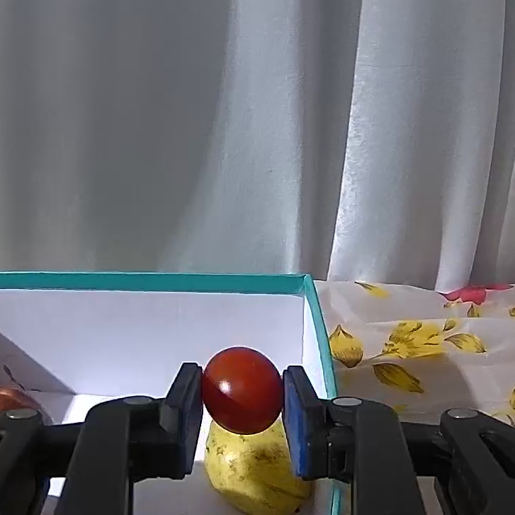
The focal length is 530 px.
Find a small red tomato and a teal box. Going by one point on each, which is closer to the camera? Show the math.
Small red tomato: pixel (241, 387), depth ≈ 12.7 cm
Teal box: pixel (76, 342), depth ≈ 37.1 cm
Comparison: 12.7 < 37.1
Answer: small red tomato
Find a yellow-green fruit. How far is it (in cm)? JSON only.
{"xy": [250, 470], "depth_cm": 26.9}
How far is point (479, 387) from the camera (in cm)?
38.0
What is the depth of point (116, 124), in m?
0.44
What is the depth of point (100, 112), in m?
0.43
